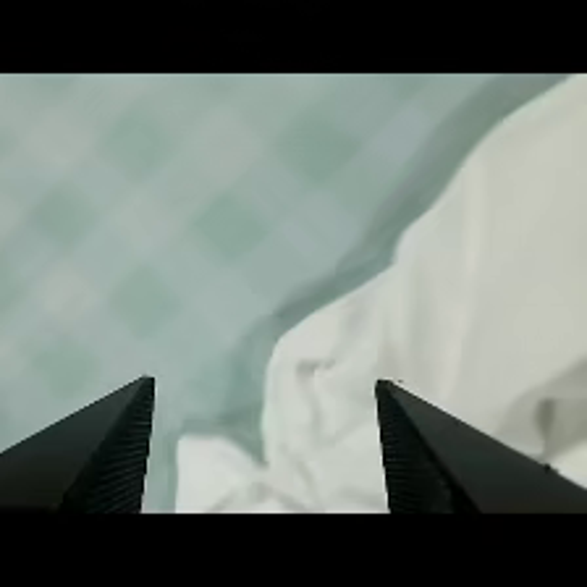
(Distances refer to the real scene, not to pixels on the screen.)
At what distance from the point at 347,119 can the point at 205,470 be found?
0.748 ft

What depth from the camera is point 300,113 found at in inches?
14.02

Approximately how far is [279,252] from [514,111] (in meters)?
0.15

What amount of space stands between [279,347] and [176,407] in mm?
77

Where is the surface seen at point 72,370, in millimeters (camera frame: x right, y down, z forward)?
(-130, 43, 405)

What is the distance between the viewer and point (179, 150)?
374 millimetres

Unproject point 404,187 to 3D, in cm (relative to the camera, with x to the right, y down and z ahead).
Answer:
(7.2, -6.4, 34.8)

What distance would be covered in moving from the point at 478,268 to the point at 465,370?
0.06m

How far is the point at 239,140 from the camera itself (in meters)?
0.36

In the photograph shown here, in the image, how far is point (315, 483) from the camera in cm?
38.2

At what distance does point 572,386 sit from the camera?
0.34 m

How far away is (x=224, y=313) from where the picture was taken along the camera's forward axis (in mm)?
379

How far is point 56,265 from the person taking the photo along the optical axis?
400 millimetres

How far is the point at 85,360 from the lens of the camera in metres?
0.40

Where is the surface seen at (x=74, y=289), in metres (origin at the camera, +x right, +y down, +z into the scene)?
(-0.126, -0.009, 0.399)

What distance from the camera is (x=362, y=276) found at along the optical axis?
1.177 ft

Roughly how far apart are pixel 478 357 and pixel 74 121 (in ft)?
0.91

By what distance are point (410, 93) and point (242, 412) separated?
0.21 metres
